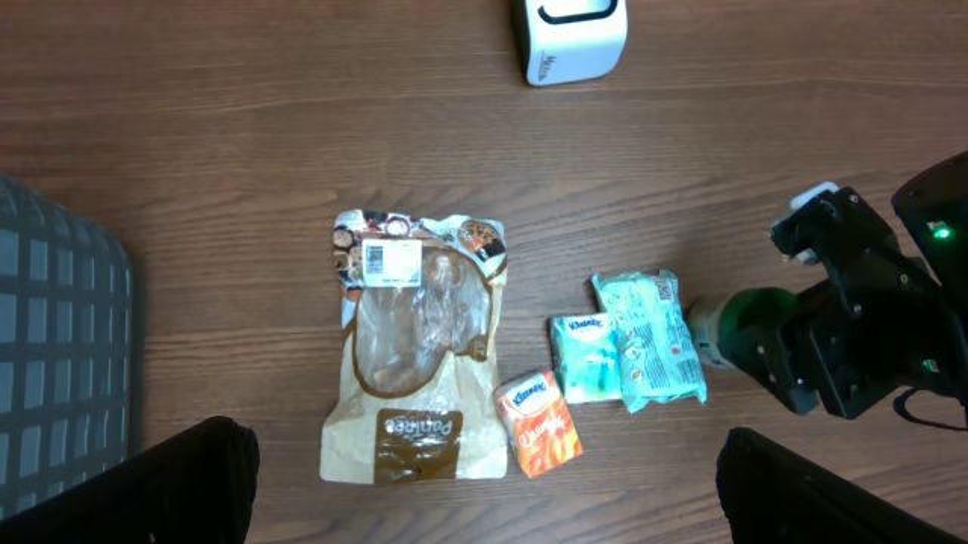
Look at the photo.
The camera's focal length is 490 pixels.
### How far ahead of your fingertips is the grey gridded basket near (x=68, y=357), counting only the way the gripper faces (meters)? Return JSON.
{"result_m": 0.178}

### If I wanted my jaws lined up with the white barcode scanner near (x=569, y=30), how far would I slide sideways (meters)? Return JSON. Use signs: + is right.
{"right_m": 0.071}

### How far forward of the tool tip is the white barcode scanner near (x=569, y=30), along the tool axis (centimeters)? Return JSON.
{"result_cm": 39.8}

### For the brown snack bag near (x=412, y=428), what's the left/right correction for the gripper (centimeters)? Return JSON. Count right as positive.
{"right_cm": -6.0}

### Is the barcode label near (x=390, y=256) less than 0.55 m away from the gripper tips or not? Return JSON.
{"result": true}

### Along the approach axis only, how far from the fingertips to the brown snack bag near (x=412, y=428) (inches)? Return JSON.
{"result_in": 9.1}

